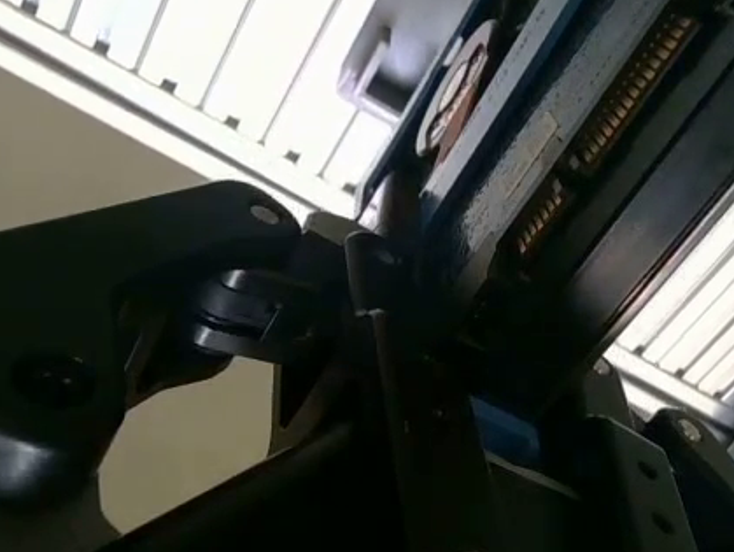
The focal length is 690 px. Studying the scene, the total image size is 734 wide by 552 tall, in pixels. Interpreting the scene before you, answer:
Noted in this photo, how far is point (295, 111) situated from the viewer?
0.415 metres

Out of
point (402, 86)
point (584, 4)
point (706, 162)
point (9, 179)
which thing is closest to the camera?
point (706, 162)

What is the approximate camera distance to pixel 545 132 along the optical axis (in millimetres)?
105

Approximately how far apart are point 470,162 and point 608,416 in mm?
51

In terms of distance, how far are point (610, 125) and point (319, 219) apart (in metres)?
0.051

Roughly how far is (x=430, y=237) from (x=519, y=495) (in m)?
0.056

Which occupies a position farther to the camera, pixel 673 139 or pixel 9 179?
pixel 9 179

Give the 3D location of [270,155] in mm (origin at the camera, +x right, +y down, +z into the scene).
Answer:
(-58, -73, 428)

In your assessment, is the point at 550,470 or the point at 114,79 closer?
the point at 550,470

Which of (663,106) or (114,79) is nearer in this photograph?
(663,106)

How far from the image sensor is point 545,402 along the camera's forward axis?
0.107m

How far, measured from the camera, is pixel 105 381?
7.1 centimetres

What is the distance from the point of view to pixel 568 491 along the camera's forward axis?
0.092m

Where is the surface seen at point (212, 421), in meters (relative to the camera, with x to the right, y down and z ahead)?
(-0.293, 0.280, 1.355)

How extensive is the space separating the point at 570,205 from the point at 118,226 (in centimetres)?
6.1

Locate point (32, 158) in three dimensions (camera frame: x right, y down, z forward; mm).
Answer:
(-600, -211, 1308)

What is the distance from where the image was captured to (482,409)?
0.107m

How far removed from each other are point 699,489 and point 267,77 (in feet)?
1.170

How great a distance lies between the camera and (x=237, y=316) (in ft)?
0.331

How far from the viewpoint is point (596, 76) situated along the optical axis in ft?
0.319

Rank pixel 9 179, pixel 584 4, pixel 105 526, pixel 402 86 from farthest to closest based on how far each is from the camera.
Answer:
pixel 9 179
pixel 402 86
pixel 584 4
pixel 105 526

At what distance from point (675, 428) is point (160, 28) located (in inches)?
14.60

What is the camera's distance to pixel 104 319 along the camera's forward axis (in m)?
0.077
